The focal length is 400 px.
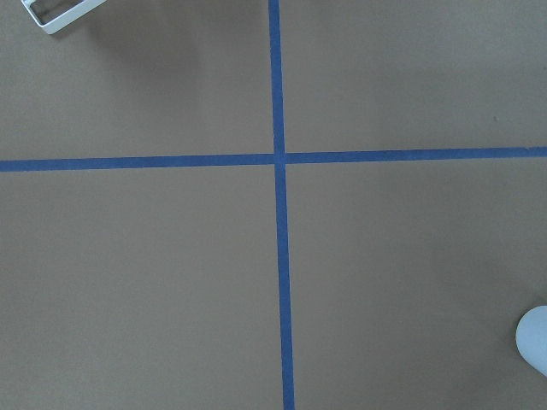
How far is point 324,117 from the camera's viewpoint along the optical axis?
366 mm

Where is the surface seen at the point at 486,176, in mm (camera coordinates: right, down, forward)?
(199, -29, 371)

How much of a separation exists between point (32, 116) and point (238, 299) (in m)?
0.25

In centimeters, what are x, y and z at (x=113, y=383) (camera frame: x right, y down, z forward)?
(-14.2, 15.5, 35.0)

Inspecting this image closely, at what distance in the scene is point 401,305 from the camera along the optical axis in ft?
1.19

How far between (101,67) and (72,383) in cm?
28.2

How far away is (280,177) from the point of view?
0.36 meters

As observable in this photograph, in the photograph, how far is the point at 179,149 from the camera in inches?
14.15

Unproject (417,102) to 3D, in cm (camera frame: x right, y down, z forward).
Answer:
(13.4, -9.7, 37.0)

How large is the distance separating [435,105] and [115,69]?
0.30 m

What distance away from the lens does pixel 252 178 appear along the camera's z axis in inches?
14.23

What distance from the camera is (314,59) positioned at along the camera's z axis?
0.37m

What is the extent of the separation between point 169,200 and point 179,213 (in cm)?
1.5

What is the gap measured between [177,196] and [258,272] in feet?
0.33

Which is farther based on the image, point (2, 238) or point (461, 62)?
point (461, 62)

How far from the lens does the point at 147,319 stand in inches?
13.89

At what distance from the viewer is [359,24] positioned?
37.1cm

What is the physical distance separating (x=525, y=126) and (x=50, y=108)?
17.24 inches

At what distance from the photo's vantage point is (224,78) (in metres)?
0.36
